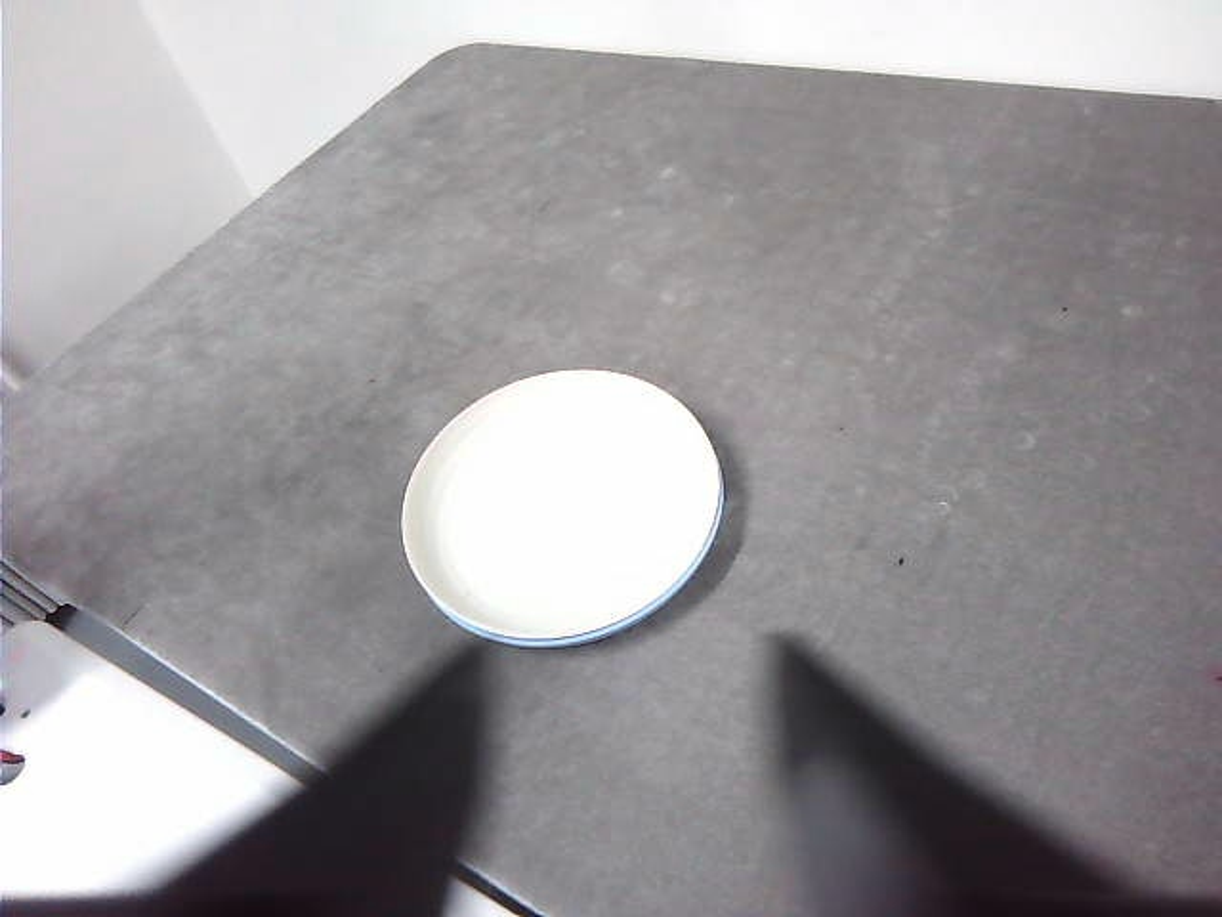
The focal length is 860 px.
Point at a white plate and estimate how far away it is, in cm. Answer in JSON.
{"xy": [562, 505], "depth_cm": 55.2}
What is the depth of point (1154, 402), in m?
0.53
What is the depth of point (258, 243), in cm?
85.6
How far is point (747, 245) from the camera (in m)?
0.71
